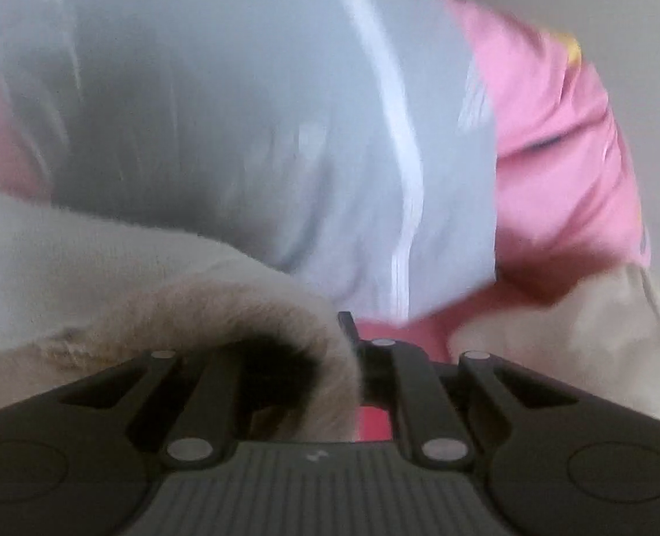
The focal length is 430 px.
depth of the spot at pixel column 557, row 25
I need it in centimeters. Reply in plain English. Close to 110.1 centimetres.
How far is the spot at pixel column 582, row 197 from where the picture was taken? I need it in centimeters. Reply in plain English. 29.5 centimetres or so.
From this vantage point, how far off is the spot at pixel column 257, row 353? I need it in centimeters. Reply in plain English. 9.7 centimetres or so.
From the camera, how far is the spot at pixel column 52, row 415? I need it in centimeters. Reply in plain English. The camera is 6.3 centimetres from the spot at pixel column 52, row 415.
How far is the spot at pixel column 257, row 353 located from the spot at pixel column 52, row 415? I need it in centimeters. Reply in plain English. That's roughly 4.8 centimetres.
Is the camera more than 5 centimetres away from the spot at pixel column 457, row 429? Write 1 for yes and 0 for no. 1
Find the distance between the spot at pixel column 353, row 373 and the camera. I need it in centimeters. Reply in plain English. Roughly 9.6 centimetres from the viewpoint.
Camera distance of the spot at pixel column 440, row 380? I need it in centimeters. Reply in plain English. Roughly 8.7 centimetres from the viewpoint.
